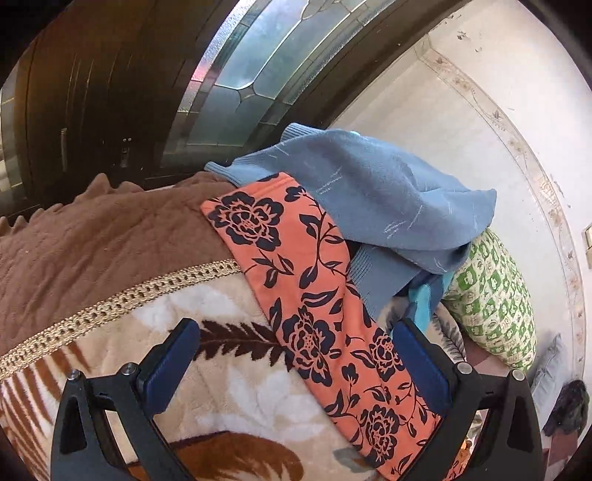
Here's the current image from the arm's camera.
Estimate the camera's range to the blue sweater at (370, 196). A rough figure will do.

Looks like 24 cm.

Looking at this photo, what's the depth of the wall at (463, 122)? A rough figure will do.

54 cm from the camera.

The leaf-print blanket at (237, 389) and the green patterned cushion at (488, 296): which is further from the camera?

The more distant is the green patterned cushion.

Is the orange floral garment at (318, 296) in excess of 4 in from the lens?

yes

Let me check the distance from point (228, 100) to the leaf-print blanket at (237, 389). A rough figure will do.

Around 61 cm.

